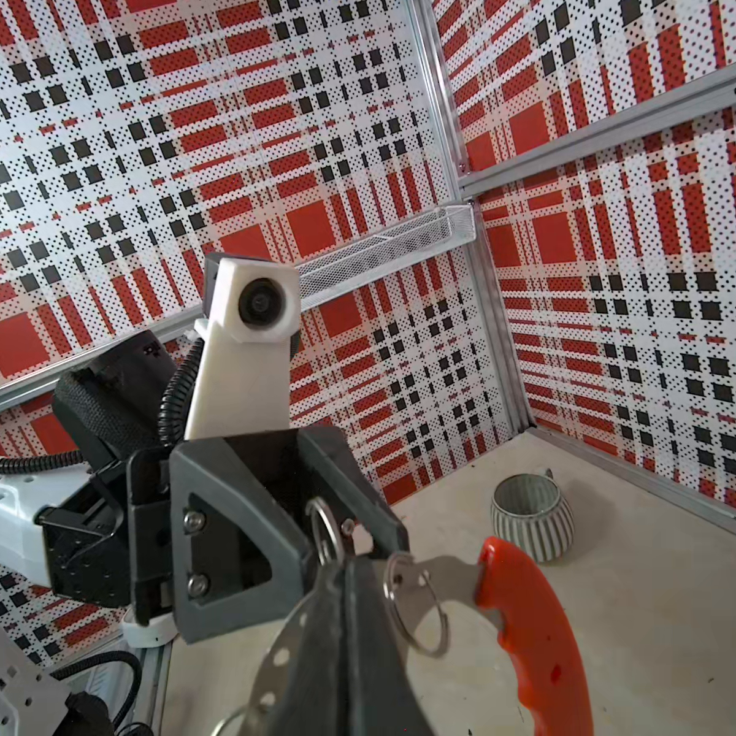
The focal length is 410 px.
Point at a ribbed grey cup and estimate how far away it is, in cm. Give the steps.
Position in the image: (530, 516)
Edge pixels: (493, 527), (570, 510)
Size in pixels = sqrt((570 - 493)^2 + (527 - 510)^2) = 79 px
Real size ≈ 9.7 cm
Distance = focal length * real size / size in pixels = 410 * 9.7 / 79 = 50.3 cm
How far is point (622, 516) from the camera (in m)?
0.560
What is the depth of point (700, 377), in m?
0.517
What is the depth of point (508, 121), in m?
0.617
